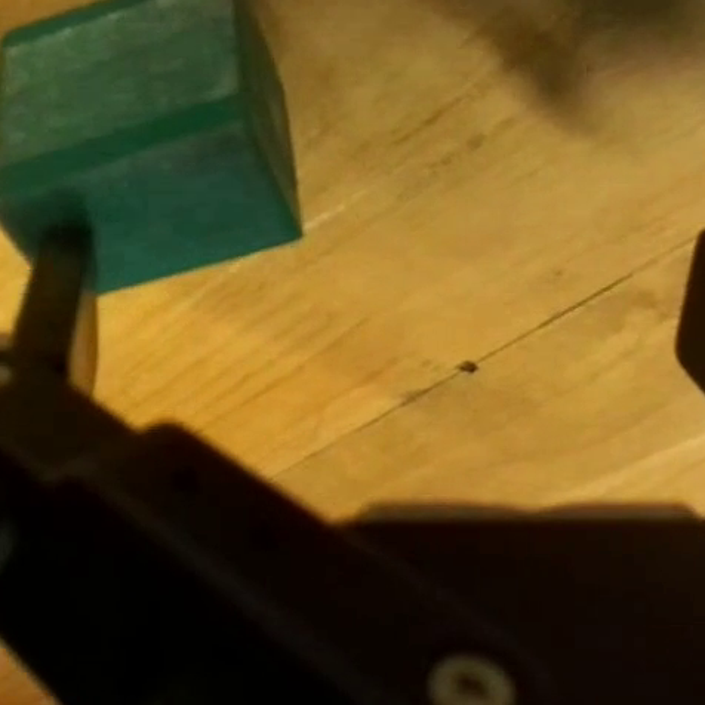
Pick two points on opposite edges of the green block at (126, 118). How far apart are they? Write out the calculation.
Real span ≈ 4.3 cm
Edges: (94, 3), (171, 275)
Span in pixels = sqrt((171 - 94)^2 + (275 - 3)^2) = 283 px
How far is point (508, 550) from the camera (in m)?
0.091
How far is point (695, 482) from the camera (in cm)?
29.5
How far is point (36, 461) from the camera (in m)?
0.098
